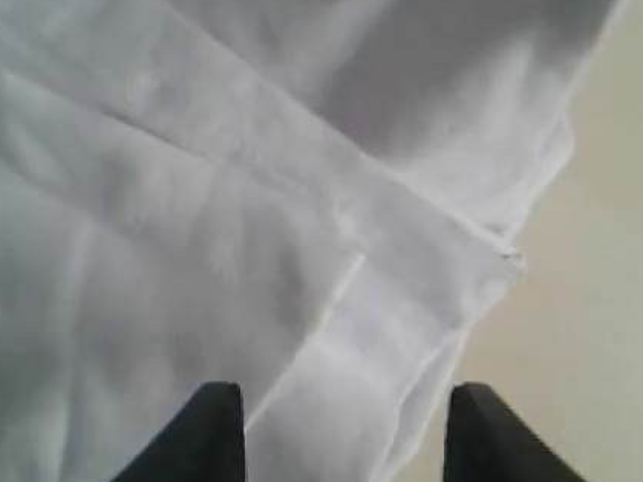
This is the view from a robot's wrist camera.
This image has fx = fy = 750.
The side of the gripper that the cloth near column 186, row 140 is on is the left.
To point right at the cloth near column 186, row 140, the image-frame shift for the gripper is up.
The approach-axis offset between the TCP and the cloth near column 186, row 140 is 2.2 inches.
